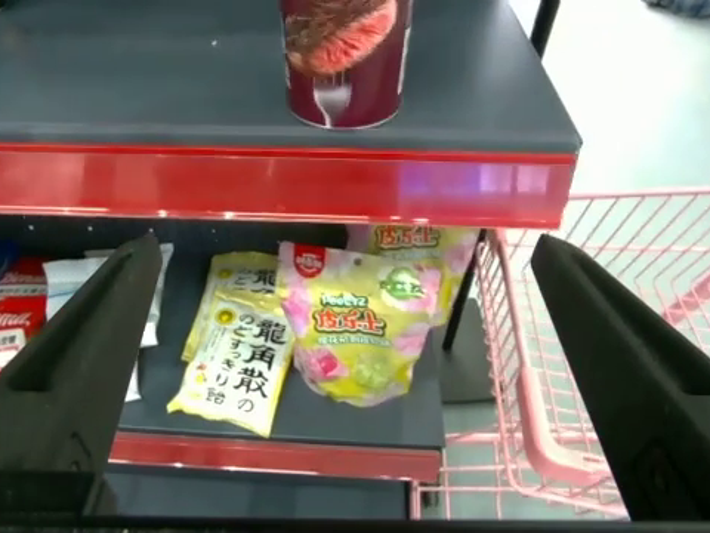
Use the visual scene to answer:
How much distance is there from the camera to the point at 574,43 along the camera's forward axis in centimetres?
249.9

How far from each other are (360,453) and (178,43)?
0.465 meters

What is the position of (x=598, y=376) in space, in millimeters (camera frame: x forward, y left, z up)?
(100, -47, -22)

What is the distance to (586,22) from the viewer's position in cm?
264.1

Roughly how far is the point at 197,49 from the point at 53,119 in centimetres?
11.5

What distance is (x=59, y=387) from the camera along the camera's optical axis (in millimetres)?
74

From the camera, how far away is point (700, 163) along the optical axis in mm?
1951

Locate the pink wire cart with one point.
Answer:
[701, 250]

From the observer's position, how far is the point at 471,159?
257mm

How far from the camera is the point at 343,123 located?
25.6 cm

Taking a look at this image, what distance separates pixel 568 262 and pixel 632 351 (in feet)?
0.094

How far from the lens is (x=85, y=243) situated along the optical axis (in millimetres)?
723

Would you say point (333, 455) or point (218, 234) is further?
point (218, 234)

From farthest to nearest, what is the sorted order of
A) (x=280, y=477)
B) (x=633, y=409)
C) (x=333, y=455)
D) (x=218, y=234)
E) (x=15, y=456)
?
(x=280, y=477)
(x=218, y=234)
(x=333, y=455)
(x=633, y=409)
(x=15, y=456)

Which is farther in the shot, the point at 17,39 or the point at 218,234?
the point at 218,234

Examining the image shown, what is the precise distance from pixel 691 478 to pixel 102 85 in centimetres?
33.2

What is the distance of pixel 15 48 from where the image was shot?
13.07 inches

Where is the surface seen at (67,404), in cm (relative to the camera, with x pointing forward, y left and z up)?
(7.3, 4.6, -2.2)
